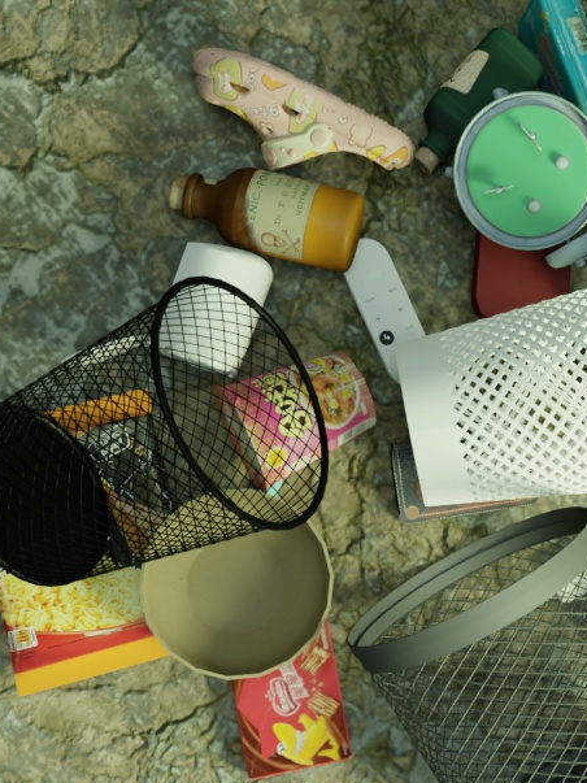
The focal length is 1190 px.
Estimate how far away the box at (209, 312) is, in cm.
97.6
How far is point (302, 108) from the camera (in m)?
0.95
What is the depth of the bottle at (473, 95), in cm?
102.9
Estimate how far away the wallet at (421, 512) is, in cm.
104.2
